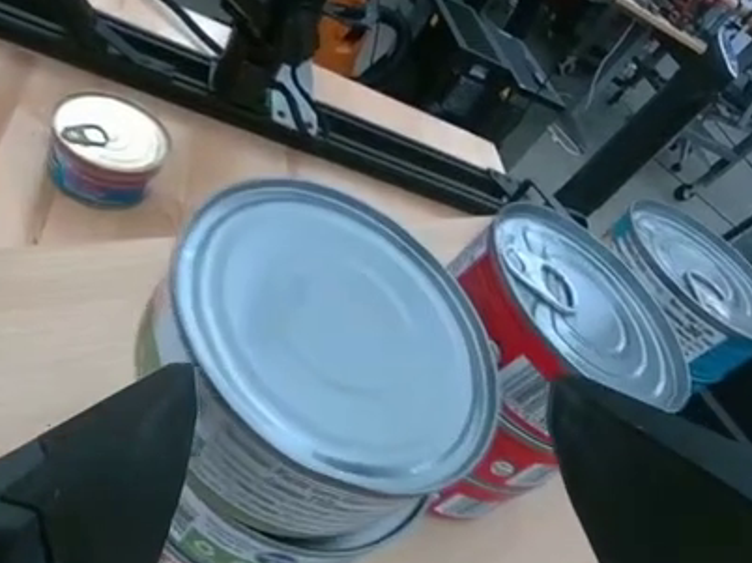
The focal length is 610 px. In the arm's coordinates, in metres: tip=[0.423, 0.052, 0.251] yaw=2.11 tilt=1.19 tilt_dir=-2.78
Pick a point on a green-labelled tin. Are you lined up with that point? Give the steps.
Green-labelled tin: pixel (255, 558)
Where the gripper would land if lowered straight down: (341, 440)
Error right in the picture: about -0.003 m
Error up in the picture: about -0.009 m
Picture right, in the arm's axes = (cos(yaw), sin(yaw)) = (cos(2.11), sin(2.11)) = (-0.513, 0.858)
Picture up, in the arm's axes = (-sin(yaw), cos(yaw)) = (-0.858, -0.513)
Move = error right * picture right + error up * picture up = -0.003 * (-0.513, 0.858) + (-0.009) * (-0.858, -0.513) = (0.009, 0.002) m
Target = tip + move = (0.423, 0.052) + (0.009, 0.002) = (0.432, 0.054) m
Length of the move = sqrt(0.009^2 + 0.002^2) = 0.009 m
Lined up (within 0.02 m)? 0.009 < 0.02, so yes
